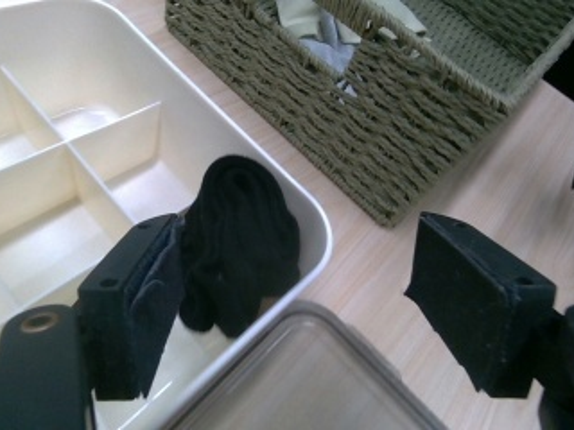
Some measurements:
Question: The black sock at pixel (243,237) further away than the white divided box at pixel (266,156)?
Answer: No.

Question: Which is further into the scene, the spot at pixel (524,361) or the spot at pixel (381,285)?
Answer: The spot at pixel (381,285).

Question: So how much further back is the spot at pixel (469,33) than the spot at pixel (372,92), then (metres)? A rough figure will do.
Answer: 0.25m.

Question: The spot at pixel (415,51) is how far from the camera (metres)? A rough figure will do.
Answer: 0.21m.

